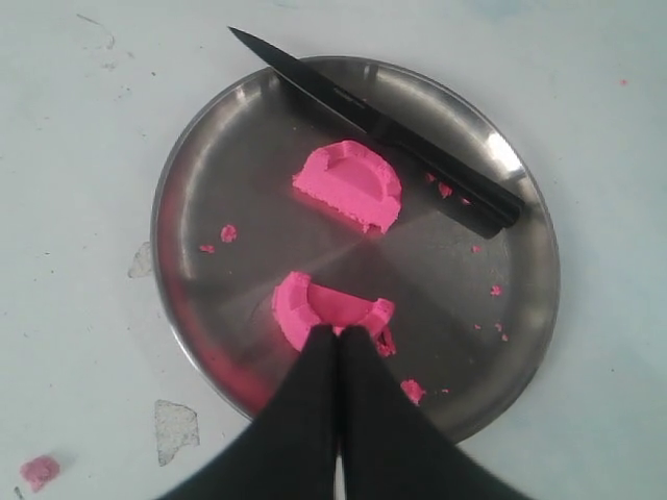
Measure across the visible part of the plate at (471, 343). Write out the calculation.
Physical span ≈ 27.1 cm
Edges: (152, 219), (559, 267)
Span in pixels = √((559 - 152)² + (267 - 219)²) = 410 px
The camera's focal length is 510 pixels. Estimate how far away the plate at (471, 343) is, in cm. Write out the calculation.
Distance from the camera = focal length · physical span / span in pixels = 510 · 27.1 / 410 = 33.7 cm
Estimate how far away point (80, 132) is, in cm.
31.6
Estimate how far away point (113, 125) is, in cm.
32.3
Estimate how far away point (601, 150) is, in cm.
43.5
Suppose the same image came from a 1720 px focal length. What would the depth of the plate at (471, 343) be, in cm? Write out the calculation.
Distance from the camera = focal length · physical span / span in pixels = 1720 · 27.1 / 410 = 113.7 cm
